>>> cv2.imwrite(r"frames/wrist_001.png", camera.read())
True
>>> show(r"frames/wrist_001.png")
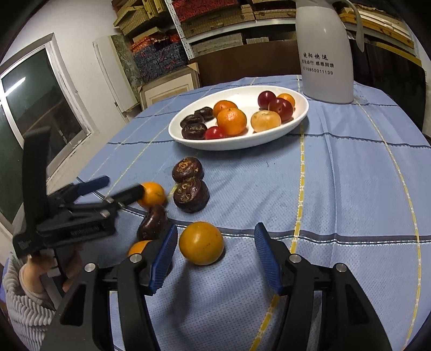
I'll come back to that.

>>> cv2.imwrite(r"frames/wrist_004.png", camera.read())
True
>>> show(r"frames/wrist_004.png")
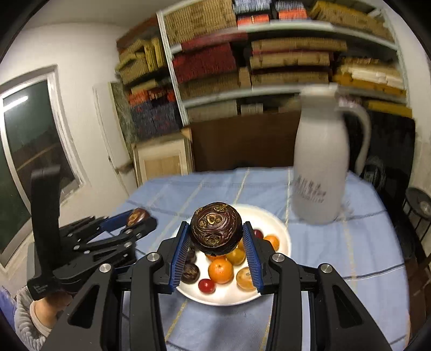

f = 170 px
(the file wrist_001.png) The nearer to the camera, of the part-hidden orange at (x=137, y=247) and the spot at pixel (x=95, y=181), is the part-hidden orange at (x=137, y=247).
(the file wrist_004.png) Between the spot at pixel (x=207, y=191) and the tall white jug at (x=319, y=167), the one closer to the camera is the tall white jug at (x=319, y=167).
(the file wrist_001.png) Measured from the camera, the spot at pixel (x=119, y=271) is 0.061 metres away.
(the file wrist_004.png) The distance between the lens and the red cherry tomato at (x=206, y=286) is 0.245 metres.
